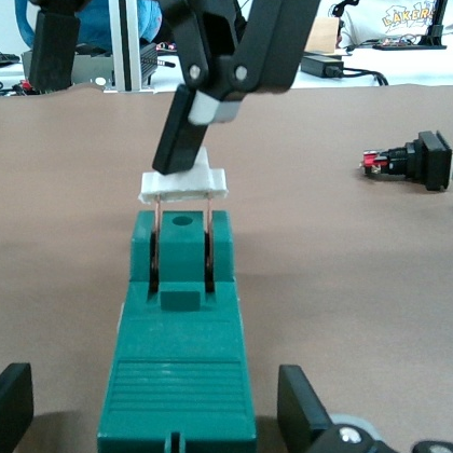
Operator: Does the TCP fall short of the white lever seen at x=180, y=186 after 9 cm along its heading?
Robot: no
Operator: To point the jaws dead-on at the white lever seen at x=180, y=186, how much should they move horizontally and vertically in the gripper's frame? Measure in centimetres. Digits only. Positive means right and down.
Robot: 1, -8
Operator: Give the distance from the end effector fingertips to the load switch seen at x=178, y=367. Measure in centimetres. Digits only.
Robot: 4
